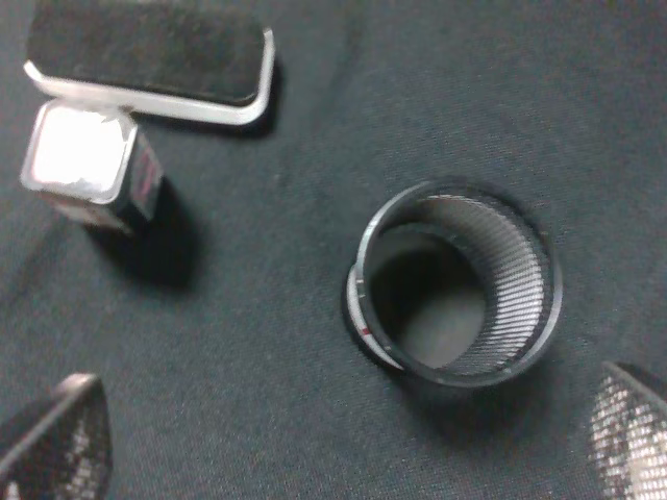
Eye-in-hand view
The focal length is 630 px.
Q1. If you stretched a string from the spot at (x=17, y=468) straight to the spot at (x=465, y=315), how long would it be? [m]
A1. 0.292 m

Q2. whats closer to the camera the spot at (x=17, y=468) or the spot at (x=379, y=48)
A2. the spot at (x=17, y=468)

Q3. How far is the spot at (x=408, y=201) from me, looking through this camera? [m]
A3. 0.273 m

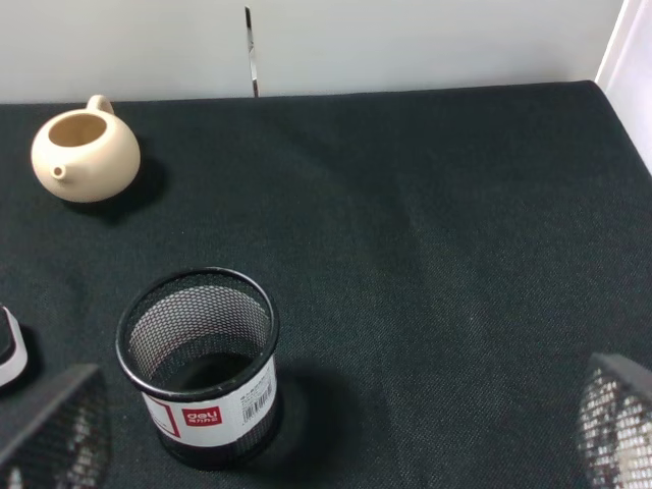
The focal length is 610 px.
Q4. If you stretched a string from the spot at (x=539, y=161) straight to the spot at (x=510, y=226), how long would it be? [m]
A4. 0.097 m

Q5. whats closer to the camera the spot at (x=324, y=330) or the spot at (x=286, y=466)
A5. the spot at (x=286, y=466)

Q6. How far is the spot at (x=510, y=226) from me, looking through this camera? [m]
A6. 0.525 m

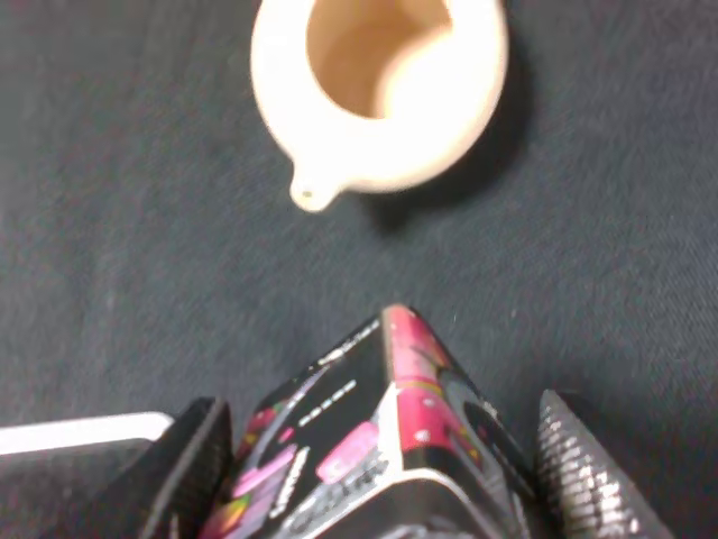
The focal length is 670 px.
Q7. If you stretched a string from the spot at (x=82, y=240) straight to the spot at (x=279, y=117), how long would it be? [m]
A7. 0.112 m

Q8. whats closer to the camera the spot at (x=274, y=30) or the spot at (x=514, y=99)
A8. the spot at (x=274, y=30)

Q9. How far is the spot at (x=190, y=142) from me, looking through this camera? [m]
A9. 0.276 m

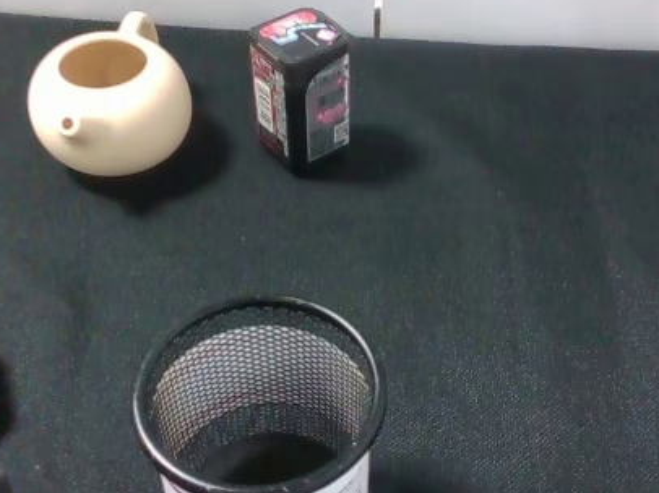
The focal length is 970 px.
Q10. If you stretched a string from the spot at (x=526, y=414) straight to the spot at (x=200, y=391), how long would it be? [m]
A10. 0.156 m

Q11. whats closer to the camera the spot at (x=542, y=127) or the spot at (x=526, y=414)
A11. the spot at (x=526, y=414)

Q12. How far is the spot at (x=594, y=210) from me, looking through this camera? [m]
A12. 0.546 m

